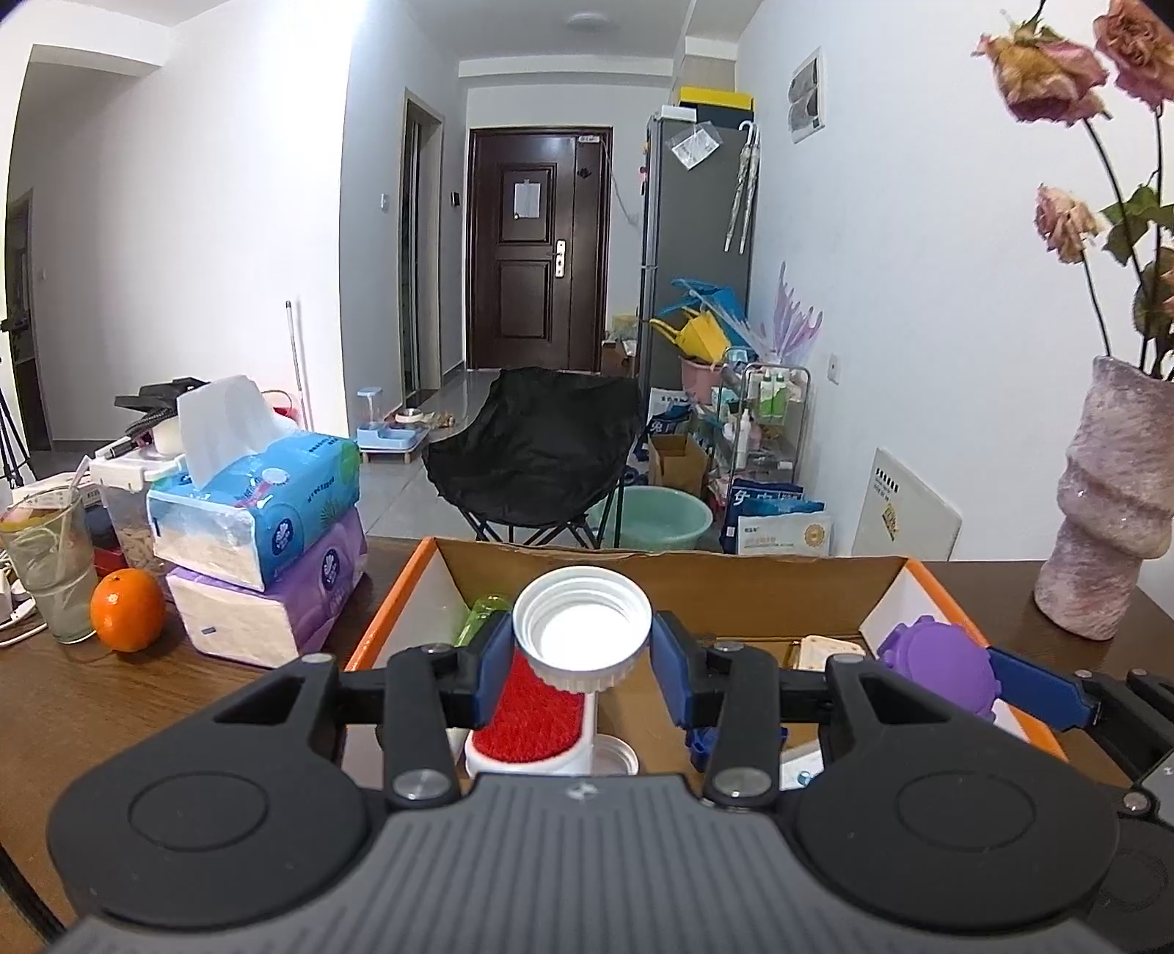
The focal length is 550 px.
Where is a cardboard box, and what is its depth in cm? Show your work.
Position in the image: (679, 465)
Edge pixels: (650, 456), (706, 470)
Size in the image = √((706 − 650)² + (470 − 456)²) = 58 px
Actual size ≈ 23.0 cm
Distance from the camera = focal length × actual size ÷ size in the image = 550 × 23.0 ÷ 58 = 218.1 cm
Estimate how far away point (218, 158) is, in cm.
194.7
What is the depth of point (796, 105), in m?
1.658
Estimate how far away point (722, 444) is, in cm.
206.4
